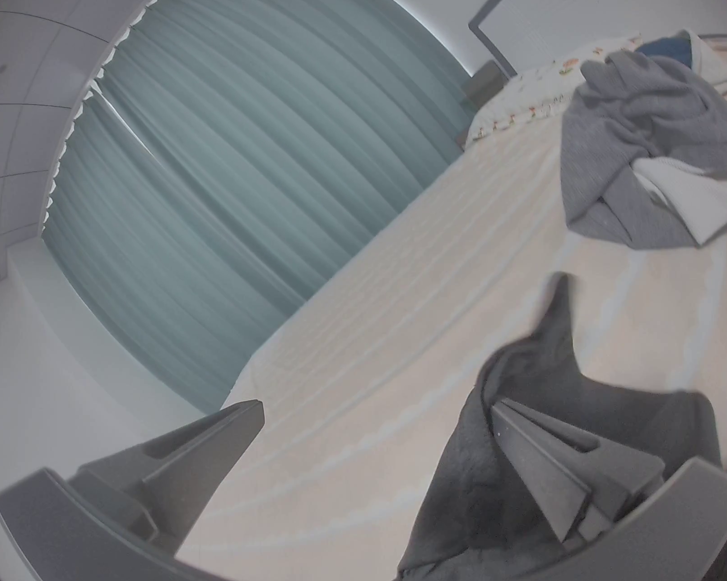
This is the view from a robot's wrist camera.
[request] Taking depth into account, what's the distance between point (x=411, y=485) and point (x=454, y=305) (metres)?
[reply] 0.206
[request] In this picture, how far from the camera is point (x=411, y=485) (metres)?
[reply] 0.156
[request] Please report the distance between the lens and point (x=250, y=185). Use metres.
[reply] 1.159
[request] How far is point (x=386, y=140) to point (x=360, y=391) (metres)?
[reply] 1.249
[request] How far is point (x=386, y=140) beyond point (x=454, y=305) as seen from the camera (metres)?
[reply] 0.827
